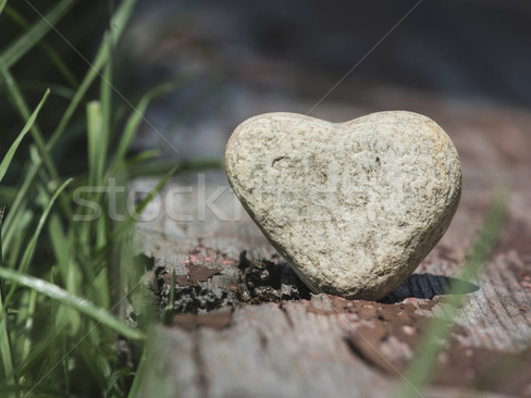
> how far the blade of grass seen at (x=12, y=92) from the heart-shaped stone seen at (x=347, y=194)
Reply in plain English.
Straight-line distance, the blade of grass seen at (x=12, y=92) to the heart-shaped stone seen at (x=347, y=194): 10 centimetres.
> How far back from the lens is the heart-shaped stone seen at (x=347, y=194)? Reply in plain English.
The estimated depth of the heart-shaped stone seen at (x=347, y=194) from the camera is 19 centimetres.
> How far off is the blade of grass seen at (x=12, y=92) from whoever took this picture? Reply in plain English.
From where the picture was taken, the blade of grass seen at (x=12, y=92) is about 24 centimetres away.
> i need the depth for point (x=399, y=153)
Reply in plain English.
The z-distance from the camera to point (x=399, y=153) is 18 centimetres.
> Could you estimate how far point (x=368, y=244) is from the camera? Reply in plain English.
The estimated depth of point (x=368, y=244) from the camera is 19 centimetres.
